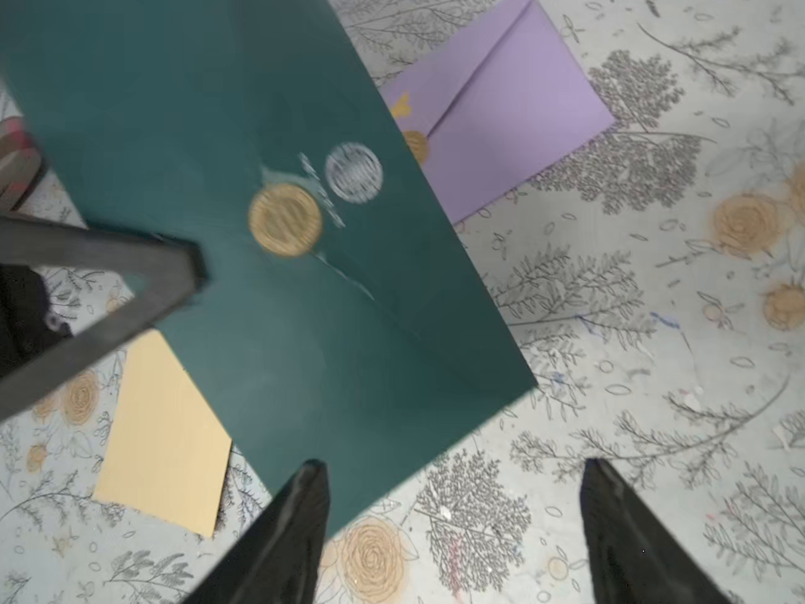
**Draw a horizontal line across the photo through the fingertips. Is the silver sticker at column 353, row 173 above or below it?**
above

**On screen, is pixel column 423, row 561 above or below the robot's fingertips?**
below

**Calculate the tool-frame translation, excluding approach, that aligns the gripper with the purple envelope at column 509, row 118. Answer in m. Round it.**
right: 0.03 meters, up: 0.04 meters

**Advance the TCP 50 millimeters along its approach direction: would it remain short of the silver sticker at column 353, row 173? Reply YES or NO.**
YES

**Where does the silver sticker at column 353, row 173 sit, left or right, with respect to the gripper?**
left

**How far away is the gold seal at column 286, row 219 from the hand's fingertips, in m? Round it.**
approximately 0.10 meters

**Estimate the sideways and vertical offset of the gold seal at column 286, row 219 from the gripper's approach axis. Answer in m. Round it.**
left: 0.06 meters, up: 0.03 meters

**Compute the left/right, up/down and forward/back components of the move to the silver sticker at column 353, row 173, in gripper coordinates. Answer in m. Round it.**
left: 0.04 meters, up: 0.04 meters, forward: 0.08 meters

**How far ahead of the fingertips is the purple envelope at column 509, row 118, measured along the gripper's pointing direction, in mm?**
approximately 194 millimeters

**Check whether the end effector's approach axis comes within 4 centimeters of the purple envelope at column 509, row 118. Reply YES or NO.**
NO

